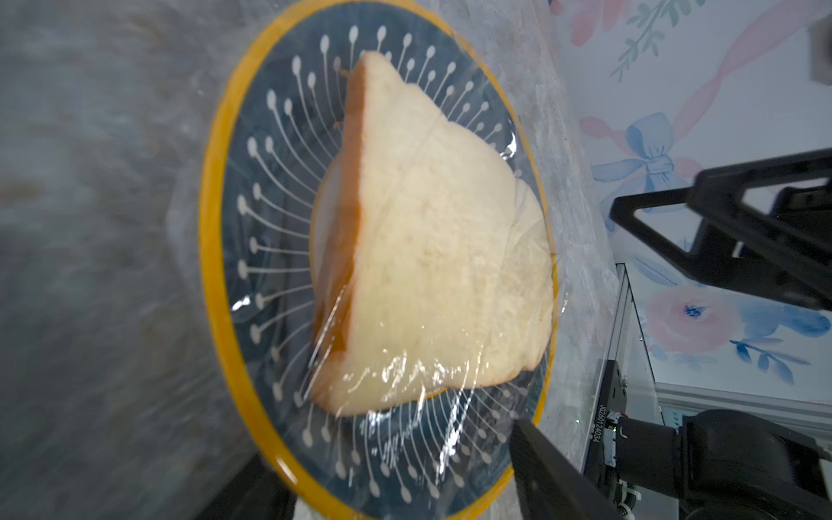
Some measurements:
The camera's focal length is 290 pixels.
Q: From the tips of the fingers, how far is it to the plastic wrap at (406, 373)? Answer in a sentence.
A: Distance from the claw tips to the plastic wrap at (406, 373) is estimated at 0.8 inches.
